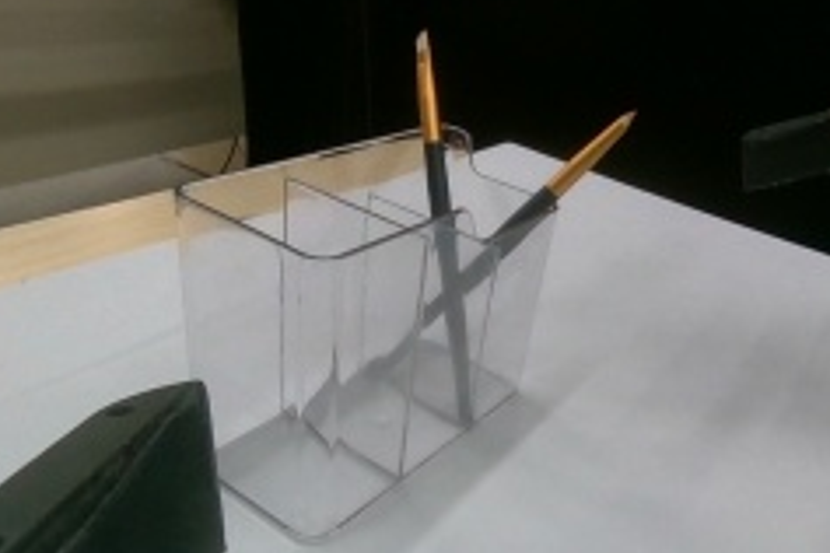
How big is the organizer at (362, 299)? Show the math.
Physical span ~ 12.8 cm
Opposite edges: (193, 376), (537, 294)
Apparent span = sqrt((537 - 193)**2 + (376 - 294)**2) = 354 px
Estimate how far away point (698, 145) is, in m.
1.04
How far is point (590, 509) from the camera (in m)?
0.28
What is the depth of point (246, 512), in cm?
25.0
